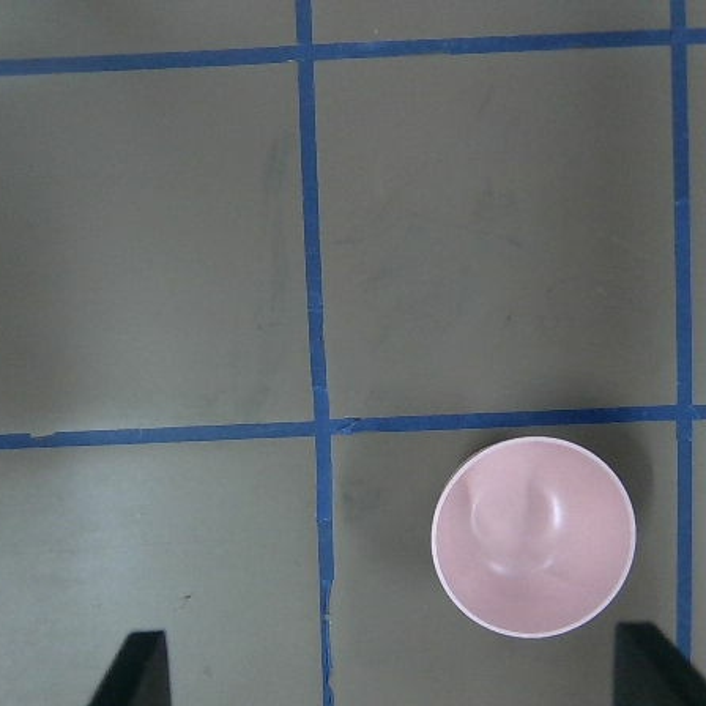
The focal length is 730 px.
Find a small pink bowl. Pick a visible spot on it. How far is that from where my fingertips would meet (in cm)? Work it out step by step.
Where the fingertips would meet: at (387, 644), depth ≈ 16.0 cm
Small pink bowl: at (535, 535), depth ≈ 47.6 cm
Ahead = object depth - fingertip depth = 47.6 - 16.0 = 31.6 cm
Right of the fingertips ≈ 12.0 cm
Down from the fingertips ≈ 4.3 cm
Total distance = √(ahead² + right² + down²) = √(31.6² + 12.0² + 4.3²) = 34.1 cm
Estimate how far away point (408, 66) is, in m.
0.46
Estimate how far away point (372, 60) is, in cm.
45.8
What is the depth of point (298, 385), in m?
0.47
